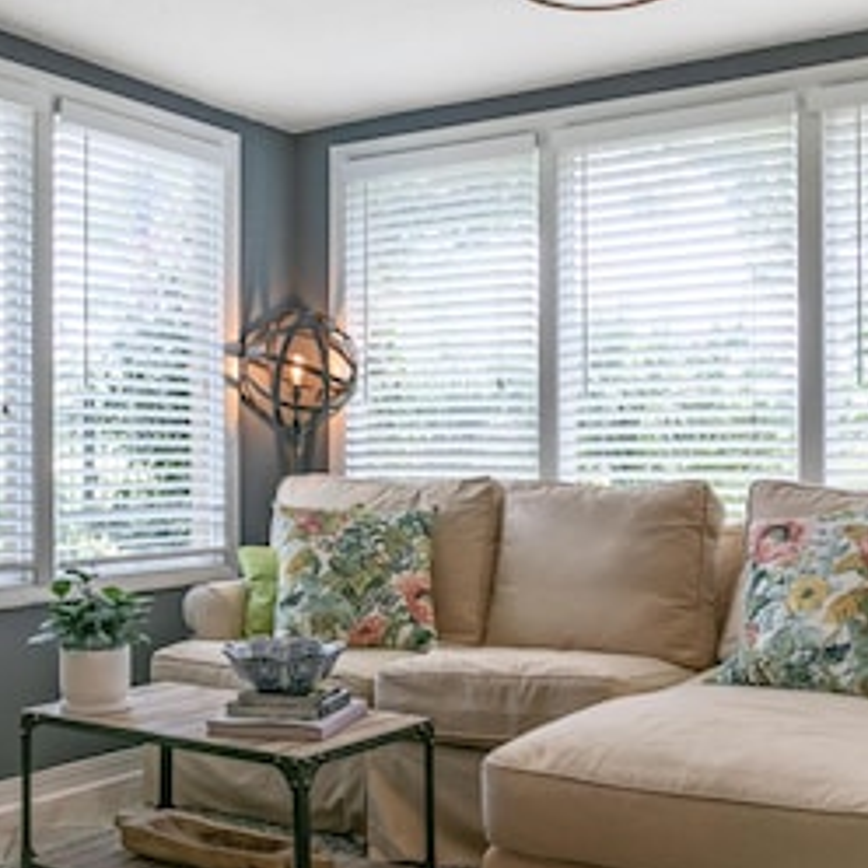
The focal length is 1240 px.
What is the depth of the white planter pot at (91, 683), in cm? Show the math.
Endpoints: (58, 678), (131, 678)
Actual span ≈ 17.8 cm
Span in pixels = 131 − 58 = 73 px
Distance = focal length × actual span ÷ span in pixels = 1240 × 17.8 ÷ 73 = 302.4 cm
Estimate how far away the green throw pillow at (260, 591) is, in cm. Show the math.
Endpoints: (256, 545), (263, 634)
Actual span ≈ 29.5 cm
Span in pixels = √((263 − 256)² + (634 − 545)²) = 89 px
Distance = focal length × actual span ÷ span in pixels = 1240 × 29.5 ÷ 89 = 411.0 cm
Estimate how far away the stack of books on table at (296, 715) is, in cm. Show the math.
Endpoints: (206, 722), (367, 712)
Actual span ≈ 36.9 cm
Span in pixels = √((367 − 206)² + (722 − 712)²) = 161 px
Distance = focal length × actual span ÷ span in pixels = 1240 × 36.9 ÷ 161 = 284.2 cm
